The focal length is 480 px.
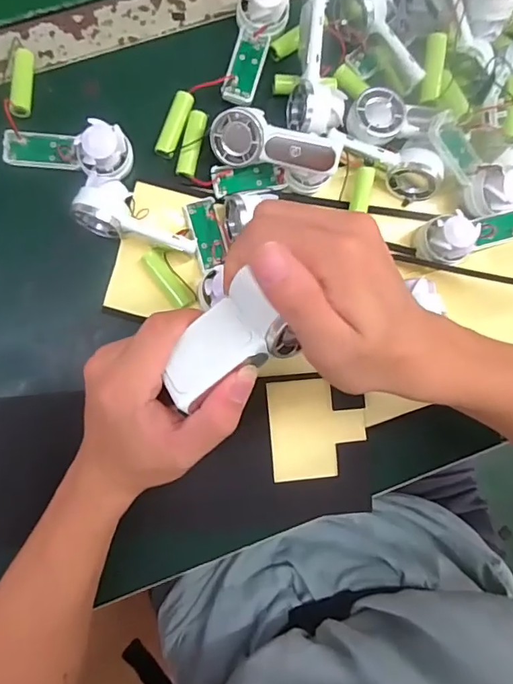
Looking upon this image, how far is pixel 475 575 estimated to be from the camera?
465 millimetres

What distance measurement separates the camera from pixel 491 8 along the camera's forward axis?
35.5cm

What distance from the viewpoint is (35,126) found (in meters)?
0.345

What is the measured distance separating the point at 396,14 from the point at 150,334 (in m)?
0.327

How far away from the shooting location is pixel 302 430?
0.380m

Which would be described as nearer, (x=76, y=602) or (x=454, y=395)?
(x=454, y=395)

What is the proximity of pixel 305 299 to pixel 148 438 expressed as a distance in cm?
11.4

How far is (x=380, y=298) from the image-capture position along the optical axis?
23.3cm

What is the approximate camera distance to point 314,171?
0.346 meters

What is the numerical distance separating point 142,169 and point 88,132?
4.8 centimetres

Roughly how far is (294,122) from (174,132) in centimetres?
9.4

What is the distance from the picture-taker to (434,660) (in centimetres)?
30.2

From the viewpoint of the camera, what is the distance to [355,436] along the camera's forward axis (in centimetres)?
38.7

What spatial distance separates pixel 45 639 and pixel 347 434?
0.248 metres

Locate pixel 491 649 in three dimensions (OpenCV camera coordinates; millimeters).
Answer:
(130, 170, 286)

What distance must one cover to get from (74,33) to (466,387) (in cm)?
38.0

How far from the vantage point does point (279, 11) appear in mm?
356

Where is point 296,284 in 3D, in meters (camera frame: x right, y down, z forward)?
(0.017, -0.025, 0.208)

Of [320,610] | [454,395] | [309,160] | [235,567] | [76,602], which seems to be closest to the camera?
[454,395]

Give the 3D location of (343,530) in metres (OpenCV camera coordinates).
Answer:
(0.083, 0.181, 0.480)

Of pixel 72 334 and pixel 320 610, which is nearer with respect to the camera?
pixel 72 334

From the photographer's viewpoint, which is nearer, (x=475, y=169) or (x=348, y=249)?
(x=348, y=249)

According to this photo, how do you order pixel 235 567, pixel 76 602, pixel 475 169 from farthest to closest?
pixel 235 567 > pixel 475 169 > pixel 76 602
